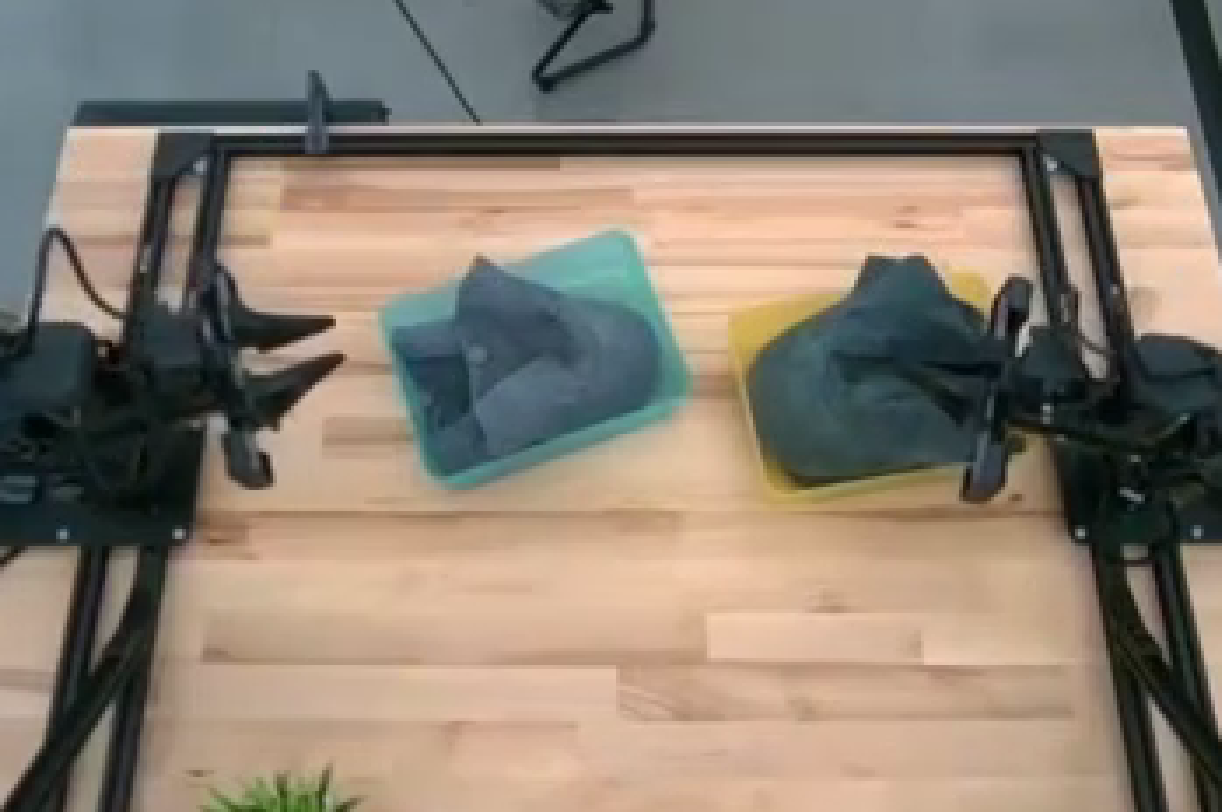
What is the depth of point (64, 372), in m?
0.75
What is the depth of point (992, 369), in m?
0.88
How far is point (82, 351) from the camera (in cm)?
76.5
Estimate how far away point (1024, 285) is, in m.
0.88
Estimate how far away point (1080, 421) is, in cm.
84.9
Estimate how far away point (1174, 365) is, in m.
0.78
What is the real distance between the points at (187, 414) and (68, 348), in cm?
10.9
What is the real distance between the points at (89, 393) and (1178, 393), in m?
0.76
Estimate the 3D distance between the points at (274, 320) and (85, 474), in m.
0.21
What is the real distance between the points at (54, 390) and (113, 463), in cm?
17.7
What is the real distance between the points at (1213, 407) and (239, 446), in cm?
72.3
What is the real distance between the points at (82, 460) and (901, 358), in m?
0.66
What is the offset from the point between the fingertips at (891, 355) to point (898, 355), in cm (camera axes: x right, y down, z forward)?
0.4, 0.0, -0.7
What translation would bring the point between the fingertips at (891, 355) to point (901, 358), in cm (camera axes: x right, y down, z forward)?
0.6, 0.2, -0.9
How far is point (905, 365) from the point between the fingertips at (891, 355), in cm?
1.5
